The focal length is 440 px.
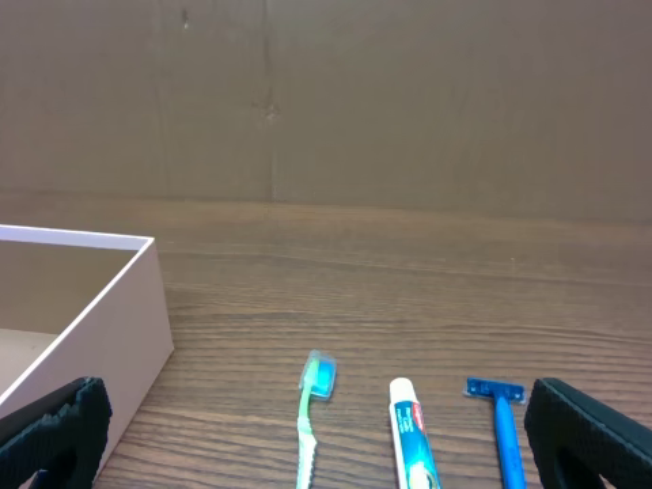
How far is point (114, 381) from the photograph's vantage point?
0.27 m

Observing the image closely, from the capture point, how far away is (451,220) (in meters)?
0.59

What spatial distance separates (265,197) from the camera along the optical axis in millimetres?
631

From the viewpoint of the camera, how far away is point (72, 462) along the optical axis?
0.08 metres

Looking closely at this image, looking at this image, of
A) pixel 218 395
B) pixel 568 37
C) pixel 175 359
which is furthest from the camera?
pixel 568 37

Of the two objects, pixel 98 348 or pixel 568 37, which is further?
pixel 568 37

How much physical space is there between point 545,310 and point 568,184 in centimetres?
25.5

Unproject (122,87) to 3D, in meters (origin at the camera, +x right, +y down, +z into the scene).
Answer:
(-0.267, -0.206, 0.566)

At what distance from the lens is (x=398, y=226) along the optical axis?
0.58m

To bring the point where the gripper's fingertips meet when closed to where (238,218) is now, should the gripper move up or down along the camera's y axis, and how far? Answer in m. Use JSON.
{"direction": "up", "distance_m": 0.070}

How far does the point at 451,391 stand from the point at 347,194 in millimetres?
348

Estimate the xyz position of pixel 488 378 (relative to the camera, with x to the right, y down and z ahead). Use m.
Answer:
(0.125, 0.103, 0.344)

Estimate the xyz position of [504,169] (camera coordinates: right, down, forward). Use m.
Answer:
(0.238, -0.101, 0.595)

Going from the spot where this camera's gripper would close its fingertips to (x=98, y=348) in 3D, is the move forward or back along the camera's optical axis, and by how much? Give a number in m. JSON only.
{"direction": "forward", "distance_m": 0.151}

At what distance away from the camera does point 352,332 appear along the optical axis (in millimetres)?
387

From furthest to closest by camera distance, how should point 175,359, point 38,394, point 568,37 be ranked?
point 568,37, point 175,359, point 38,394

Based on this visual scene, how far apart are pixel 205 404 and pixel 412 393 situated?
0.477ft

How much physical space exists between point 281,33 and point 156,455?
0.47 meters

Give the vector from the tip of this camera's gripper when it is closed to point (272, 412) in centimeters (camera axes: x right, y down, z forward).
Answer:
(-3.4, 8.3, 21.3)

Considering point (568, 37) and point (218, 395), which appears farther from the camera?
point (568, 37)

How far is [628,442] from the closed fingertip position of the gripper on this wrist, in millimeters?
56

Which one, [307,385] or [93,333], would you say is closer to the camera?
[93,333]

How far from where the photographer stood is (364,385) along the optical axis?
0.33 m

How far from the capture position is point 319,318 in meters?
0.40

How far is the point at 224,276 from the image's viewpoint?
45.7 cm

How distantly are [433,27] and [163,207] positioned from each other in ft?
1.36

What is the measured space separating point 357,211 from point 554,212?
0.27 metres
